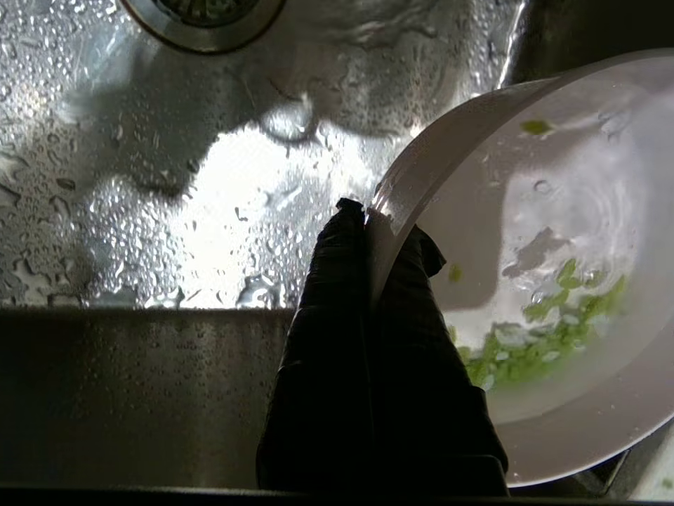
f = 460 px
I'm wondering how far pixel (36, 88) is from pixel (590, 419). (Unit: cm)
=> That's roughly 38.1cm.
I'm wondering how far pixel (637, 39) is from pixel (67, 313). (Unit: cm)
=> That's roughly 44.3cm.
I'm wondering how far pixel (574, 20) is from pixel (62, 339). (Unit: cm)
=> That's roughly 43.2cm.
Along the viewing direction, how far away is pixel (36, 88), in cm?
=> About 31.3cm.
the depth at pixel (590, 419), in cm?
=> That's 18.0cm.
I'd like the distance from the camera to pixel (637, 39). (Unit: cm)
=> 24.7cm, roughly.
